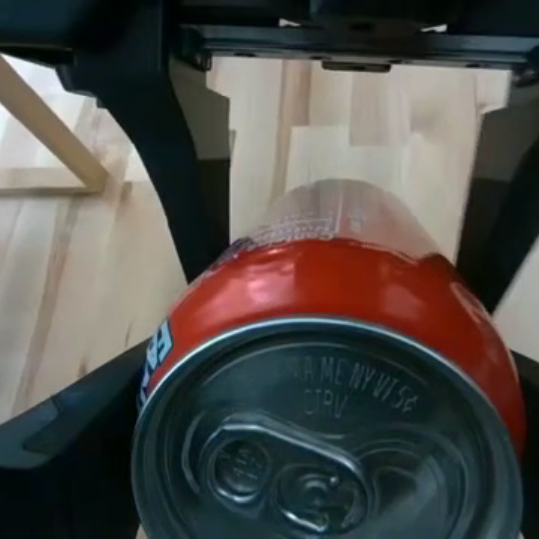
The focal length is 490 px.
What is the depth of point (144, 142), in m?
0.118
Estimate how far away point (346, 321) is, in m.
0.062
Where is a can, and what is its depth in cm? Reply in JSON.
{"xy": [331, 425], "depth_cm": 6.6}
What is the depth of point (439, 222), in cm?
31.5
